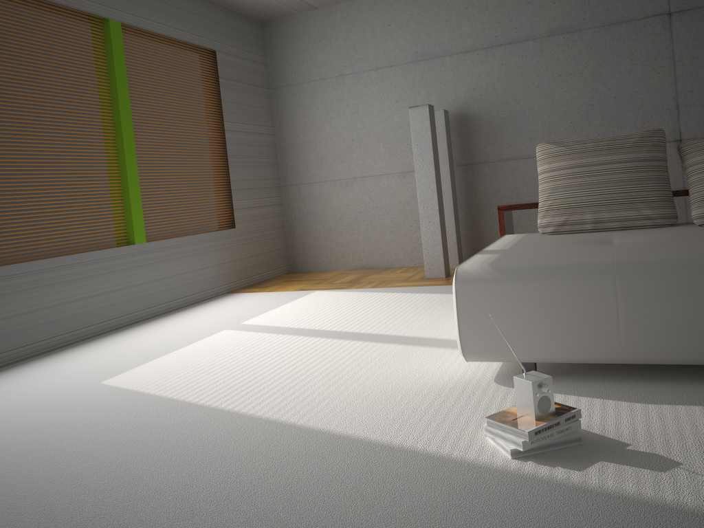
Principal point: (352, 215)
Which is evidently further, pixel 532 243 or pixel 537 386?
pixel 532 243

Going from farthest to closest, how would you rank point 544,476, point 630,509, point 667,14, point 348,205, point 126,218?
point 348,205
point 667,14
point 126,218
point 544,476
point 630,509

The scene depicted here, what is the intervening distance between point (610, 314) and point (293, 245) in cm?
541

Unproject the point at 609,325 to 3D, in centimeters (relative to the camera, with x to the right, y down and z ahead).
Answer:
(106, 45, 251)

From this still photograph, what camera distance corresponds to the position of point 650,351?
2455 millimetres

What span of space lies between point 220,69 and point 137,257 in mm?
2426

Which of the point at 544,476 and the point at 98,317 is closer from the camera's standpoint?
the point at 544,476

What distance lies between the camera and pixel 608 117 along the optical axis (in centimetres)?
610

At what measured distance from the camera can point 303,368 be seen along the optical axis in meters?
3.27

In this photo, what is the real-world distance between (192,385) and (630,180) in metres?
2.79

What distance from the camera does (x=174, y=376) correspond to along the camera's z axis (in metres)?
3.37

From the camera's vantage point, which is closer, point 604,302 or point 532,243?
point 604,302

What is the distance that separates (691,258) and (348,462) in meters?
1.56

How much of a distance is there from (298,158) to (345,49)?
142 cm

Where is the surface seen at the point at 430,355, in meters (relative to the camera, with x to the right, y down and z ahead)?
(0.42, 0.75, 3.26)

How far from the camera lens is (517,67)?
6.41 meters

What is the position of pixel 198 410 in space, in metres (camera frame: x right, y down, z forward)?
(-0.70, 0.88, 2.75)

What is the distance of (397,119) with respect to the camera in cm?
696

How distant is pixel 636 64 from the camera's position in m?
5.97

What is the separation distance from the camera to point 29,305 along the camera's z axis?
4.25 metres

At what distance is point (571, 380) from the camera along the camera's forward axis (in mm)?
2638

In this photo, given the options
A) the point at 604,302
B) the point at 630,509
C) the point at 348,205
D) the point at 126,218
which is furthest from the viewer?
the point at 348,205

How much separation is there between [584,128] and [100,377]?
5.02 m
